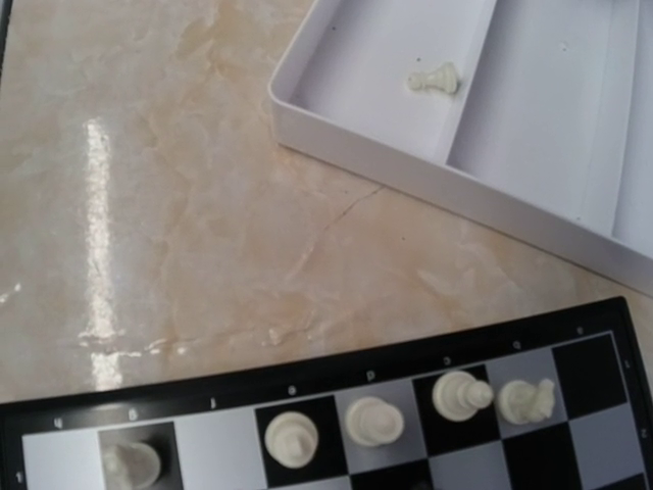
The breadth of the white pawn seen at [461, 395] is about 2.0 cm.
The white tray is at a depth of 25.4 cm.
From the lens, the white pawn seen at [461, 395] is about 19.3 cm away.
